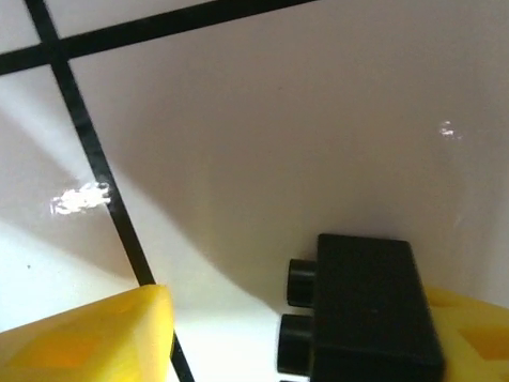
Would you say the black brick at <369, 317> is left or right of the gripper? right
